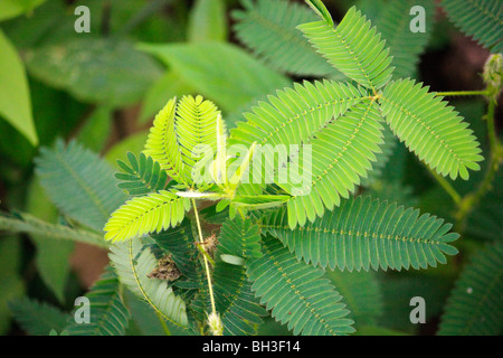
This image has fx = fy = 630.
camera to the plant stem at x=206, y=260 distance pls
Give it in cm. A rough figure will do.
17 centimetres.
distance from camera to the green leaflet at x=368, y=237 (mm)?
174 millimetres.
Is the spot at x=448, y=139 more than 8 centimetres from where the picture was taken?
Yep.
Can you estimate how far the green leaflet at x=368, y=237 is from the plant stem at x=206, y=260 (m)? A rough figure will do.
0.05 metres.
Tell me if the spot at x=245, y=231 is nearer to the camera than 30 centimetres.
Yep.
